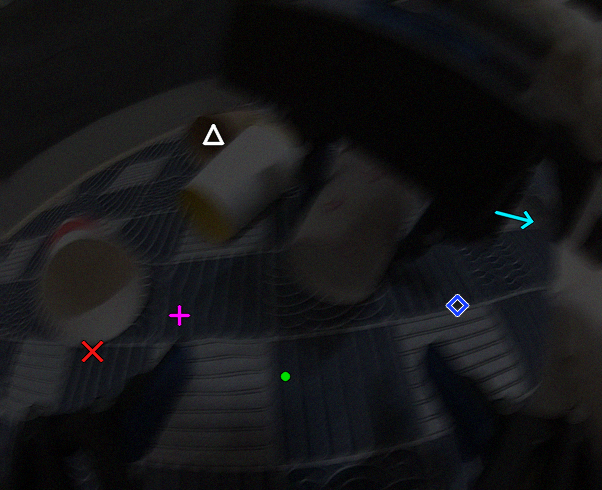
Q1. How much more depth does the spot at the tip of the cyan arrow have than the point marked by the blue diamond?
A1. 70 mm.

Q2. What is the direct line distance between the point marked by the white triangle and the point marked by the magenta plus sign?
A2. 238 mm.

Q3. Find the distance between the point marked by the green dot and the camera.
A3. 138 mm.

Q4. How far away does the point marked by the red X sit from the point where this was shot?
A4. 144 mm.

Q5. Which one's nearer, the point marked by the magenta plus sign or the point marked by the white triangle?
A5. The point marked by the magenta plus sign.

